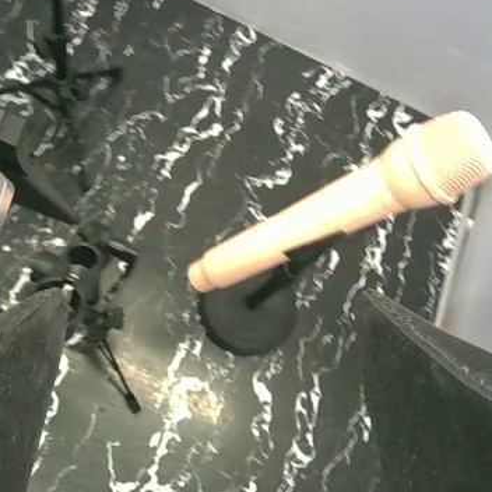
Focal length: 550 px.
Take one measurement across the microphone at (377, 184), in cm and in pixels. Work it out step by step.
Real span: about 20.4 cm
Opposite edges: (212, 247), (491, 142)
Span in pixels = sqrt((491 - 212)^2 + (247 - 142)^2) = 298 px
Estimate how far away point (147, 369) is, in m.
0.59
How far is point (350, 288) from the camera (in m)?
0.68
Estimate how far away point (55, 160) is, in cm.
65.8
